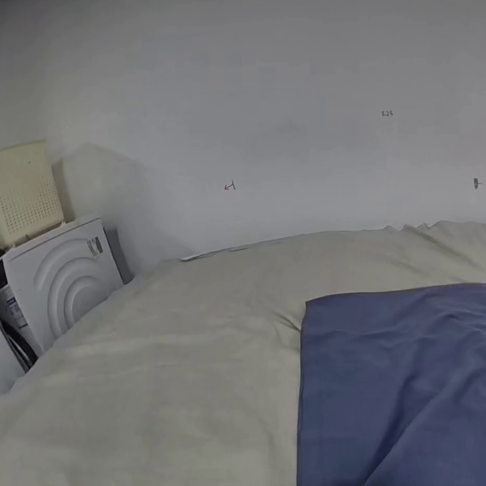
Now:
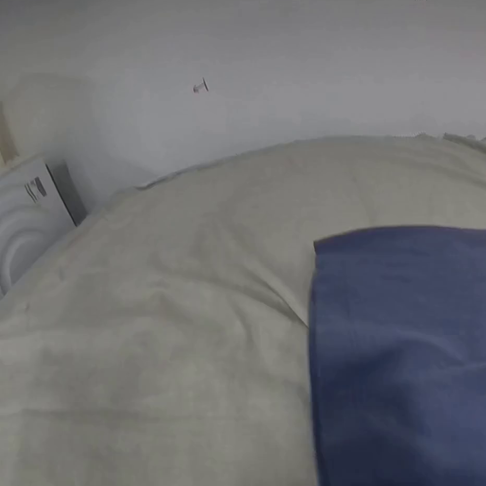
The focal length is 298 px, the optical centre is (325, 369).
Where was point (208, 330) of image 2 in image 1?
[262, 333]
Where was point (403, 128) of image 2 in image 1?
[376, 222]
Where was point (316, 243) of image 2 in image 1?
[307, 302]
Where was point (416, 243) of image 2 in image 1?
[351, 300]
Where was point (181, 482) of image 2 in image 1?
[255, 373]
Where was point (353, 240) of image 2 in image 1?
[324, 300]
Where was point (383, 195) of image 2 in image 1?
[345, 278]
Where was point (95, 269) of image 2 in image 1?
[177, 310]
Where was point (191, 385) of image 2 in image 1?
[257, 349]
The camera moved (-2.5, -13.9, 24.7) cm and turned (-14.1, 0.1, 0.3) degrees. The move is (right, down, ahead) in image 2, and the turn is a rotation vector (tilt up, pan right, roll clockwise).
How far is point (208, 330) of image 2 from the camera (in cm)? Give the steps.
In image 1: (262, 333)
Lens distortion: too large to triangulate
Depth ≈ 18.0 cm
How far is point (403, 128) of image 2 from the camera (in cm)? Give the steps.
In image 1: (376, 222)
Lens distortion: too large to triangulate
Depth ≈ 64.7 cm
